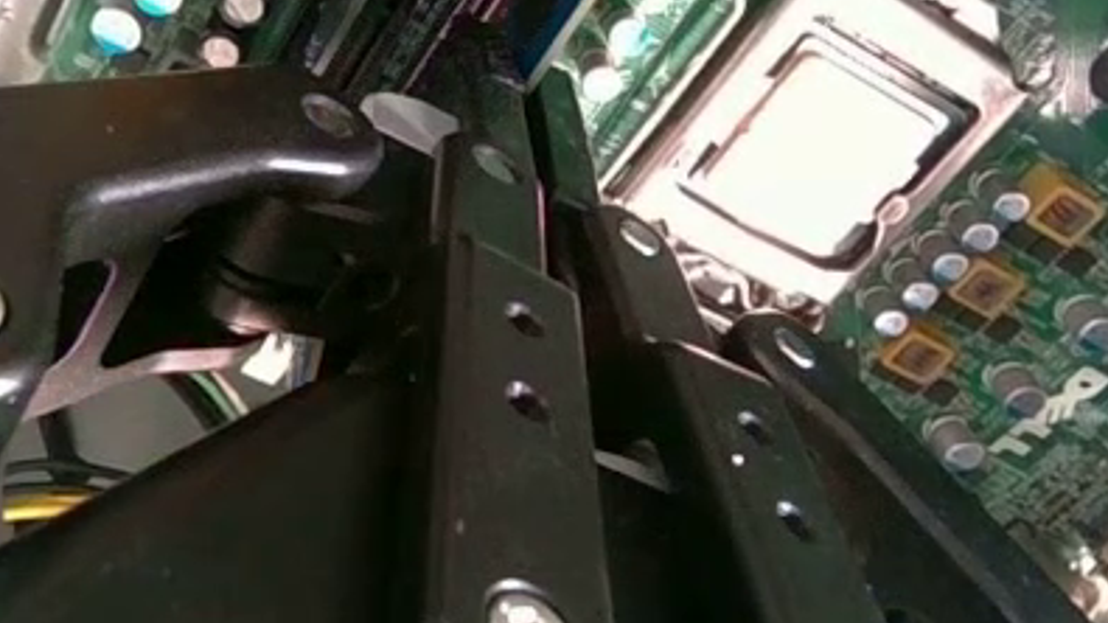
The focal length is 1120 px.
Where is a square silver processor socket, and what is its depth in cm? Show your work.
Pixel: (814, 138)
Edges: (708, 253), (939, 4)
Size in pixels = sqrt((939 - 708)**2 + (253 - 4)**2) = 340 px
Physical size ~ 5.5 cm
Distance = focal length * physical size / size in pixels = 1120 * 5.5 / 340 = 18.1 cm
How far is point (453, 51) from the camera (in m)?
0.159
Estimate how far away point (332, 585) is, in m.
0.072
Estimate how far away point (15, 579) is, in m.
0.063
